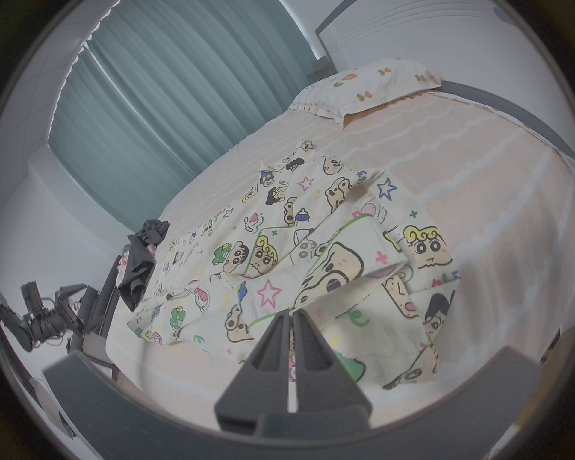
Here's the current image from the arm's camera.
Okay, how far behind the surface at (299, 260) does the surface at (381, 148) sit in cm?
4.1 cm
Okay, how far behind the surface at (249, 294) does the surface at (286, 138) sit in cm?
35.2 cm
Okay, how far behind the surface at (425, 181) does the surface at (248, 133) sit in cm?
119.5 cm
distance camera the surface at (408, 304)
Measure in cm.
8.6 cm
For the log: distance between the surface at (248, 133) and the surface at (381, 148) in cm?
147.9 cm
